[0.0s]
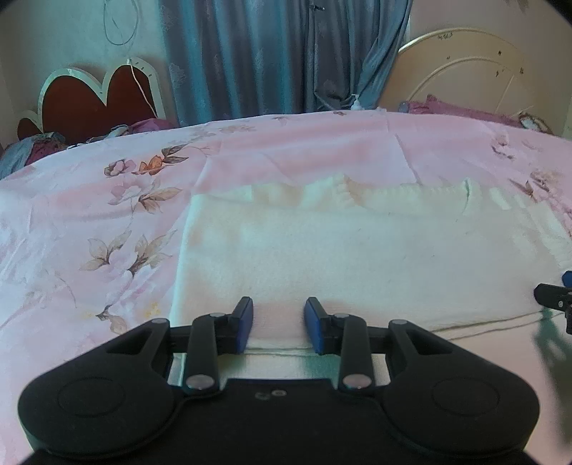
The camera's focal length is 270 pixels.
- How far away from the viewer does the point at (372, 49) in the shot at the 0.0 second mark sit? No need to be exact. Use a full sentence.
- Along the camera's viewing axis, the point at (372, 49) in the shot at the 0.0 second mark is 1105 mm out.
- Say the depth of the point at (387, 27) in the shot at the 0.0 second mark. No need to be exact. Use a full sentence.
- Along the camera's viewing axis, the point at (387, 27) in the shot at the 0.0 second mark is 987 mm out.
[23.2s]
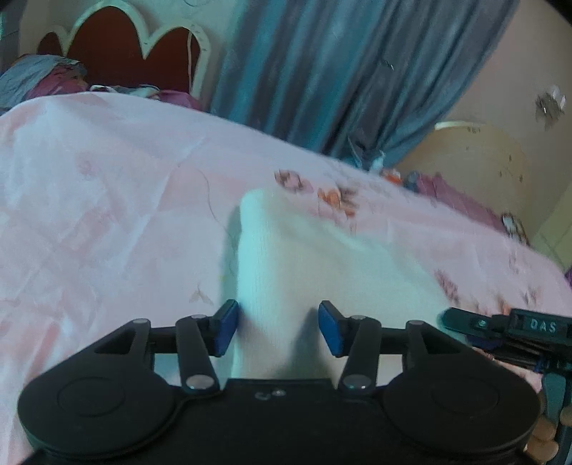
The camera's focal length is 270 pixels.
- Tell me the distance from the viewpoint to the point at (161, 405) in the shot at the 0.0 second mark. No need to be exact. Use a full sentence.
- From the lens, the point at (161, 405) in the shot at the 0.0 second mark is about 48 mm away.
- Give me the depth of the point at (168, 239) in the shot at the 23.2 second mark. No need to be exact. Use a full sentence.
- The point at (168, 239) in the shot at the 23.2 second mark lies at roughly 215 mm from the camera.
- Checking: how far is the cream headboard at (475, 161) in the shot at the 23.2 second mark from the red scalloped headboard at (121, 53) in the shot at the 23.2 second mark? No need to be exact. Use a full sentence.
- In the real scene, the cream headboard at (475, 161) in the shot at the 23.2 second mark and the red scalloped headboard at (121, 53) in the shot at the 23.2 second mark are separated by 2427 mm, point to point.
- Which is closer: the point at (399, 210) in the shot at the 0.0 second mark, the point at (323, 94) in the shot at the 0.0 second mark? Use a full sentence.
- Of the point at (399, 210) in the shot at the 0.0 second mark and the point at (323, 94) in the shot at the 0.0 second mark, the shallower in depth is the point at (399, 210) in the shot at the 0.0 second mark.
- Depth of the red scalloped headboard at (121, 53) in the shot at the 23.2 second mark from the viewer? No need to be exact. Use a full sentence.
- The red scalloped headboard at (121, 53) in the shot at the 23.2 second mark lies at roughly 1060 mm from the camera.
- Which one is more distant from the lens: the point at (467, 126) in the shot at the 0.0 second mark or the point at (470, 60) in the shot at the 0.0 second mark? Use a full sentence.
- Of the pair the point at (467, 126) in the shot at the 0.0 second mark and the point at (470, 60) in the shot at the 0.0 second mark, the one farther out is the point at (470, 60) in the shot at the 0.0 second mark.
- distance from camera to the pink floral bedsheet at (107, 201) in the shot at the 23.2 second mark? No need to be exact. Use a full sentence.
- The z-distance from the camera to the pink floral bedsheet at (107, 201) in the shot at the 23.2 second mark is 213 mm.
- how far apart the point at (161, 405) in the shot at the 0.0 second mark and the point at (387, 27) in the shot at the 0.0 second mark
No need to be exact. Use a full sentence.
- distance from the point at (161, 405) in the shot at the 0.0 second mark to the point at (387, 27) in the shot at the 0.0 second mark is roughly 1632 mm
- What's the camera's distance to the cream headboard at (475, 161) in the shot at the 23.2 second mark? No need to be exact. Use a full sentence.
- The cream headboard at (475, 161) in the shot at the 23.2 second mark is at a depth of 1458 mm.
